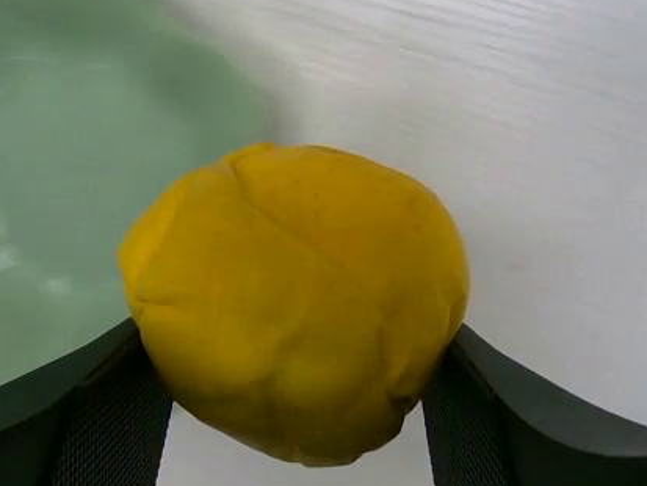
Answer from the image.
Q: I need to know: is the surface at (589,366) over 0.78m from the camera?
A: no
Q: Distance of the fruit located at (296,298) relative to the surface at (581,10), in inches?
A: 9.3in
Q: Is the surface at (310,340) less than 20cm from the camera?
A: yes
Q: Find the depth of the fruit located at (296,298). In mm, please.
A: 103mm
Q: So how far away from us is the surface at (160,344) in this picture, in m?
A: 0.109m
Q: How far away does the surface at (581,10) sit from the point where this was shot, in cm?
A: 27.2cm
